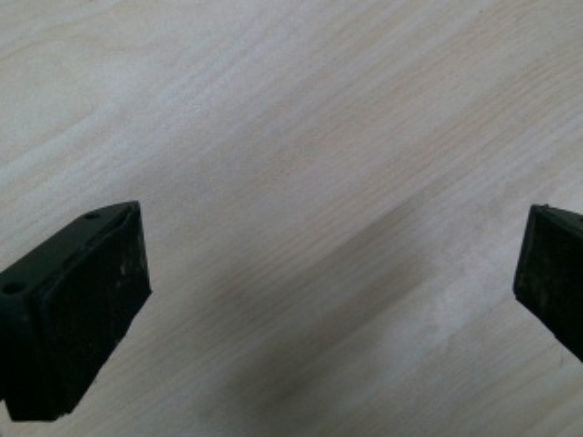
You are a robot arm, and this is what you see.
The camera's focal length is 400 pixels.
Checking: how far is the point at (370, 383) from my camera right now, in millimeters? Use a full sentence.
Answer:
The z-distance from the camera to the point at (370, 383) is 127 mm.
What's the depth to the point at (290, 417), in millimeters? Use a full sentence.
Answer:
From the viewpoint of this photo, the point at (290, 417) is 125 mm away.
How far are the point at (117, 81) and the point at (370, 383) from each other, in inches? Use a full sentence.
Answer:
The actual distance between the point at (117, 81) and the point at (370, 383) is close to 5.0 in.
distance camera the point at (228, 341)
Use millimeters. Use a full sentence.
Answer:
The point at (228, 341) has a depth from the camera of 127 mm.
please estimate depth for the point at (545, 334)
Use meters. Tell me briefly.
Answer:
The point at (545, 334) sits 0.128 m from the camera.
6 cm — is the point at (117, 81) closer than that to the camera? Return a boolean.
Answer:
False
